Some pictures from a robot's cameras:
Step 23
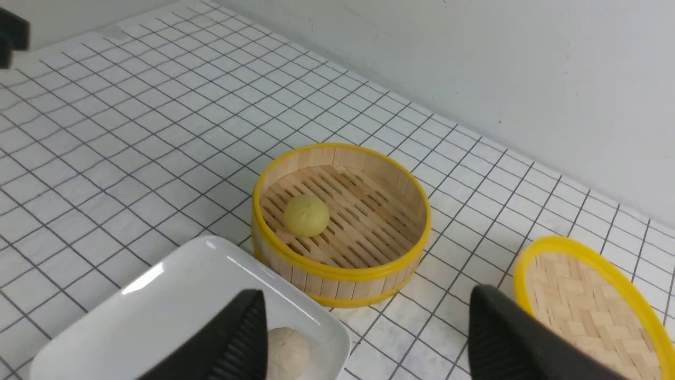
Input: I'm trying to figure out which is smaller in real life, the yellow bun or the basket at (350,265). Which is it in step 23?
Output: the yellow bun
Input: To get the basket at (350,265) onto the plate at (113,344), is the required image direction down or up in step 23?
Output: down
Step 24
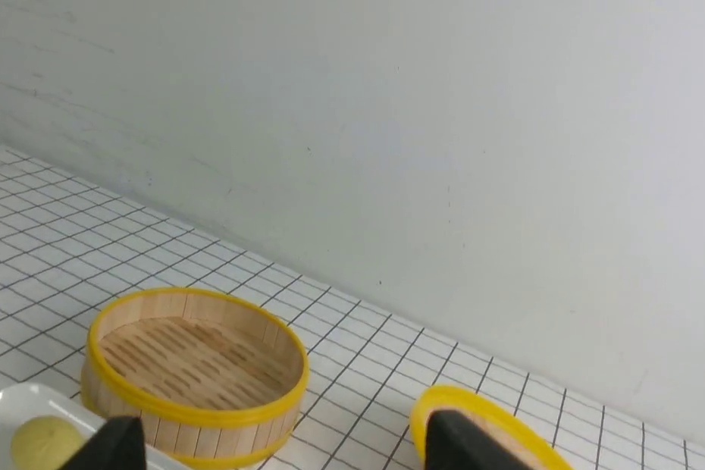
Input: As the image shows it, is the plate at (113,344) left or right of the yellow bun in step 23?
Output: left
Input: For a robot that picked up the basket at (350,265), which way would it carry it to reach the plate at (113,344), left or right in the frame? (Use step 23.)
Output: left
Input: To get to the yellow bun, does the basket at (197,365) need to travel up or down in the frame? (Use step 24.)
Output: down
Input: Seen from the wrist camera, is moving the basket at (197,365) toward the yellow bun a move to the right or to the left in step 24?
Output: left
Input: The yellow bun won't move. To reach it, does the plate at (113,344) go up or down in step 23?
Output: up
